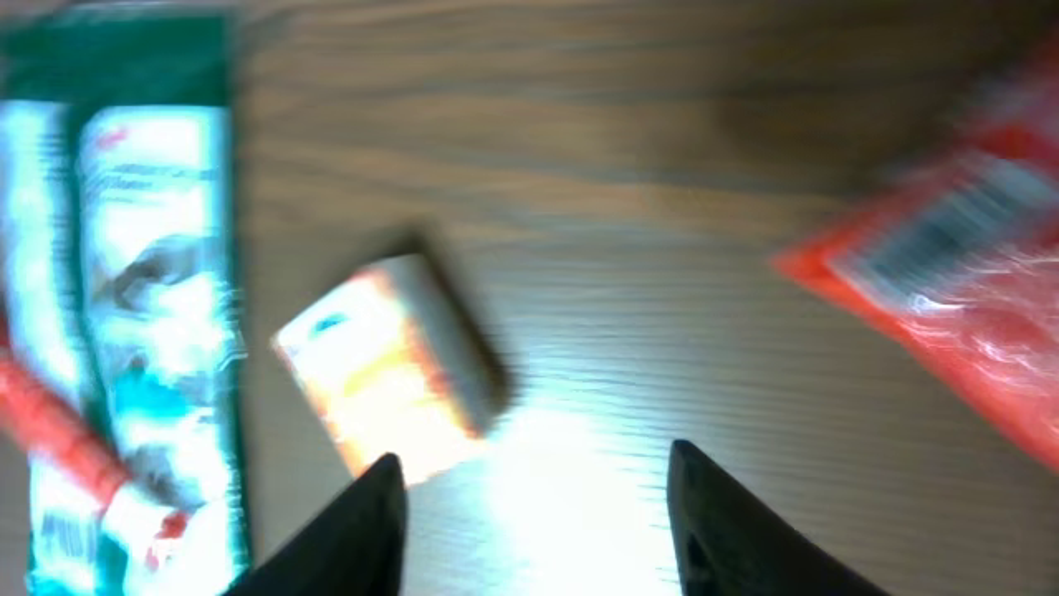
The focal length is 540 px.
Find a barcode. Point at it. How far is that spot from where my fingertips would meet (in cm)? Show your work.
Where the fingertips would meet: at (523, 492), depth ≈ 9.5 cm
Barcode: at (995, 209), depth ≈ 12.6 cm
Forward = object depth - fingertip depth = 12.6 - 9.5 = 3.1 cm
Right of the fingertips ≈ 11.2 cm
Down from the fingertips ≈ -5.5 cm
Total distance = √(forward² + right² + down²) = √(3.1² + 11.2² + (-5.5)²) = 12.9 cm
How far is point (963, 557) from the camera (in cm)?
16.7
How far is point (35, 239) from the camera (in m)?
0.241
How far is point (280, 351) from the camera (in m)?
0.229
